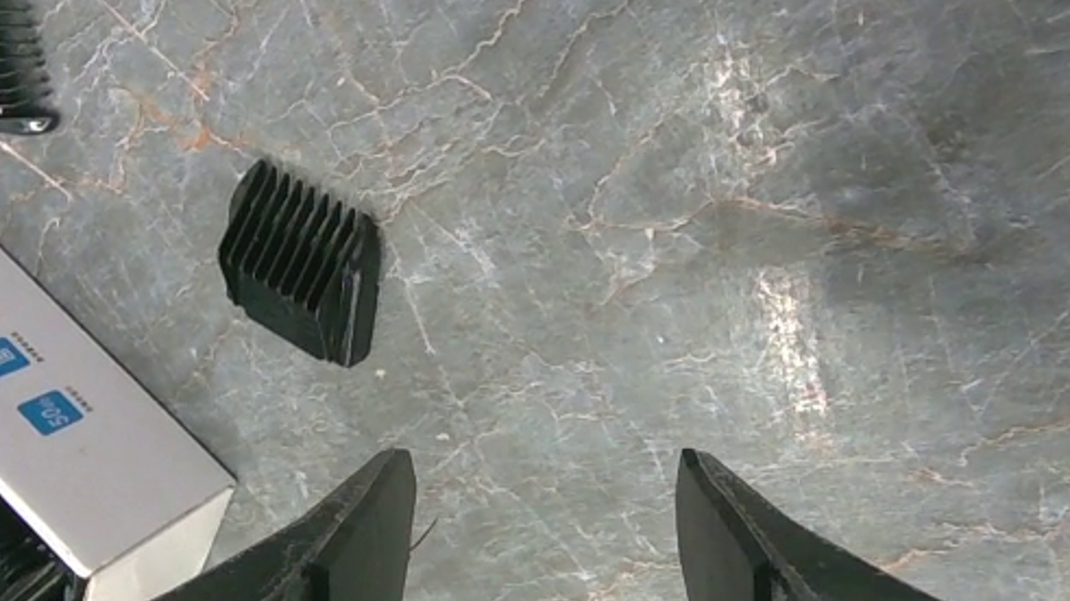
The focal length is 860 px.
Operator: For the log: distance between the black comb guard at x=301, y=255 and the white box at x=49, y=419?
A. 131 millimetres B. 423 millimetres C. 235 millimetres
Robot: A. 131 millimetres
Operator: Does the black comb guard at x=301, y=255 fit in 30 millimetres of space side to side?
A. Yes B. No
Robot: B. No
